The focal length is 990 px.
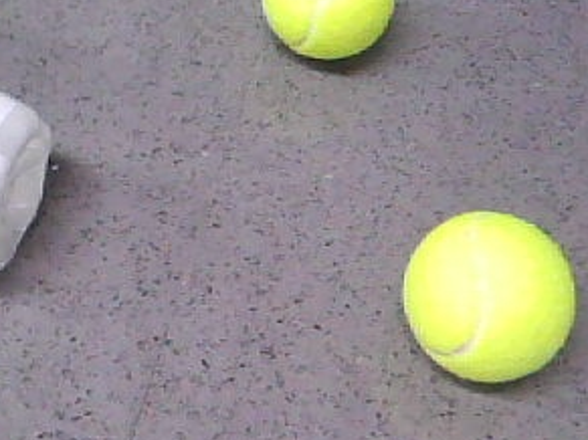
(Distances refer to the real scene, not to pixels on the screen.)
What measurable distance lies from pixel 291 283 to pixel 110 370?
8.5 cm

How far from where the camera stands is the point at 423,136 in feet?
1.624

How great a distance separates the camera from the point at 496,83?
0.527 metres

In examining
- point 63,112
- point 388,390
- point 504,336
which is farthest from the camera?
point 63,112

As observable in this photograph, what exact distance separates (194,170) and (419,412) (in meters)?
0.147

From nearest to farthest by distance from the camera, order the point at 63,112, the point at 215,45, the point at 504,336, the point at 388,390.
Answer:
the point at 504,336 < the point at 388,390 < the point at 63,112 < the point at 215,45

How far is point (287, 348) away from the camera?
41.3cm

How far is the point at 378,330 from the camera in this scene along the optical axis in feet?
1.396

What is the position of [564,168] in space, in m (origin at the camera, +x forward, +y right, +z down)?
(0.498, 0.135, -0.026)

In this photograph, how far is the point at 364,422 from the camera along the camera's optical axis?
400 millimetres

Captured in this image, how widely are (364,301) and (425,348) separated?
0.042 m

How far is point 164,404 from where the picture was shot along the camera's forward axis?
39.1 cm

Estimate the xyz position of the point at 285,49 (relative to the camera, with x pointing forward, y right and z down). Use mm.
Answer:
(516, -4, -89)

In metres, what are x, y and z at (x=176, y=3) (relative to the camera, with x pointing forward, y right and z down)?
(0.523, -0.063, -0.116)

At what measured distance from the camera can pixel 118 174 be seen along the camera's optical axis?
1.481 ft

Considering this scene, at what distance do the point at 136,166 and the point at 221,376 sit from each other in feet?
0.362

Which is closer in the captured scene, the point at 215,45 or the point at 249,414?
the point at 249,414

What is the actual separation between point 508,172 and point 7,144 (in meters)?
0.245

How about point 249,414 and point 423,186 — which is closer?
point 249,414

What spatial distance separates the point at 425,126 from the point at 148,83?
0.140m

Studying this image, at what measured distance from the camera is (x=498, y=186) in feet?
1.586

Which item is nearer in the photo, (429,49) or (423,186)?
(423,186)

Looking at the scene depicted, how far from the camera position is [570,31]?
0.563m
